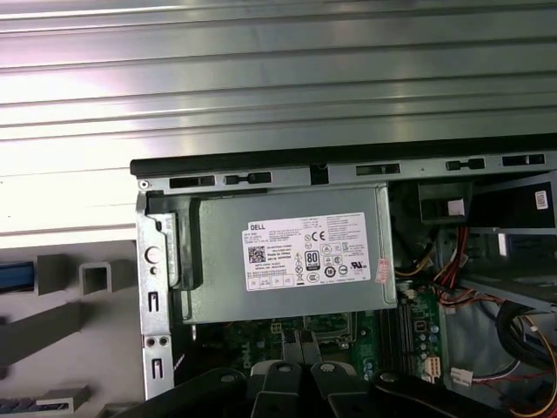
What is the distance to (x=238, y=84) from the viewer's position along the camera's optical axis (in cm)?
38.1

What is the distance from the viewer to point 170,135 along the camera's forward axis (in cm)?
37.6

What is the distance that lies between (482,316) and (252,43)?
1.289 ft

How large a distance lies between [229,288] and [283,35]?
303 millimetres

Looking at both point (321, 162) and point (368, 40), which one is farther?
point (368, 40)

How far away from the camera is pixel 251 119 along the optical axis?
1.245 ft

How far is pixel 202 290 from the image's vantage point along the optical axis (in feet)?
0.696

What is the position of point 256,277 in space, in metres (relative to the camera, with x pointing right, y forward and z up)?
(-0.014, 0.214, -0.040)

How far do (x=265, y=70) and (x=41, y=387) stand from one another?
413mm

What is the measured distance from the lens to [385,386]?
99mm

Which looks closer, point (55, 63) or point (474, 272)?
point (474, 272)

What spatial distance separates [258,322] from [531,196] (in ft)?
0.844

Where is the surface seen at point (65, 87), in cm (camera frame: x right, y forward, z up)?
(-23.5, 37.6, 13.9)

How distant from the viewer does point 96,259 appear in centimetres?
36.4

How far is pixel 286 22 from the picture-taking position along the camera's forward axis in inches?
15.16

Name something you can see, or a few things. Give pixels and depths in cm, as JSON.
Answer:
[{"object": "blue strip", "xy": [15, 275], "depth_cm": 30.3}]

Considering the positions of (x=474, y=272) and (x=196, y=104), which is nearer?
(x=474, y=272)

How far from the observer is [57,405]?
330 millimetres
